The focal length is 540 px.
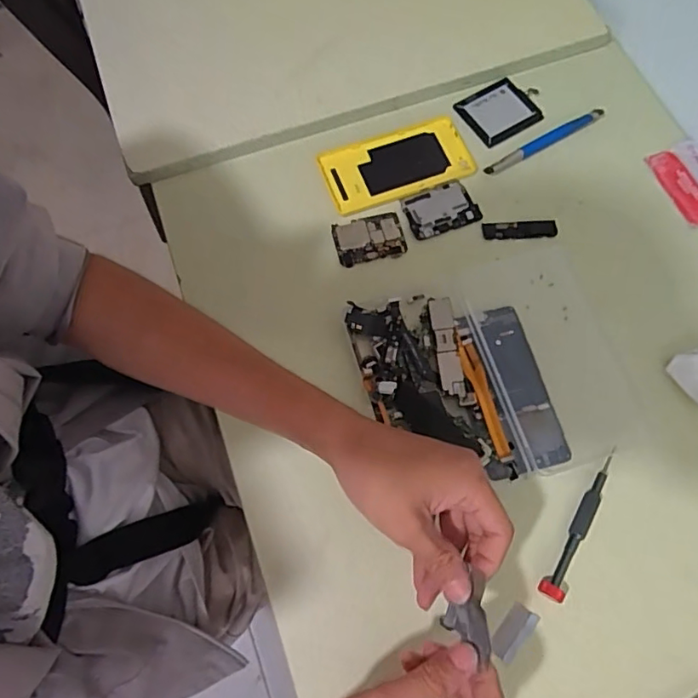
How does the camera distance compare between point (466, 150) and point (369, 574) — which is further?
point (466, 150)

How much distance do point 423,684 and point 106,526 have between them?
26.5 centimetres

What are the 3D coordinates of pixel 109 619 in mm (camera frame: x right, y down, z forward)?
(-186, 210, 417)

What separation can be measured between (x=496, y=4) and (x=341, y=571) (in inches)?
27.59

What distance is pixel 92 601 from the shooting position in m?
0.41

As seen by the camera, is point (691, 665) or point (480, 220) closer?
point (691, 665)

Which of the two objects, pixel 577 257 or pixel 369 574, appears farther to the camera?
pixel 577 257

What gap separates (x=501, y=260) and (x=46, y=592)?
16.63 inches

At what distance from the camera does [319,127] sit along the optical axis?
52.8cm

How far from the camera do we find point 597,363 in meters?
0.44

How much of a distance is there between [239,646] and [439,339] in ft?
2.62

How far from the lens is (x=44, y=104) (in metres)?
1.64

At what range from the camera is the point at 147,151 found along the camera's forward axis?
1.669 feet

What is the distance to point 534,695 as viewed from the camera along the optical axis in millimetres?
367

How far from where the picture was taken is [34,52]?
5.175 ft

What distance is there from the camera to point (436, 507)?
1.046ft

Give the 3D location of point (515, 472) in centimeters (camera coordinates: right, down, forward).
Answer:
(12.7, 9.4, 40.8)

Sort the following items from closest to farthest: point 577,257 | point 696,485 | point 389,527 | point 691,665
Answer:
point 389,527, point 691,665, point 696,485, point 577,257

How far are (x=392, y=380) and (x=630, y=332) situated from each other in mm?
207

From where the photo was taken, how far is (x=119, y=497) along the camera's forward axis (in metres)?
0.43

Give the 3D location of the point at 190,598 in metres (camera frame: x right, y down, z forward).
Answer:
(-0.141, 0.223, 0.478)

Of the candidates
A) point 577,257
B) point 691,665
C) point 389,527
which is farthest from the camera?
point 577,257

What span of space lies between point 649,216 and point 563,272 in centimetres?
10.5
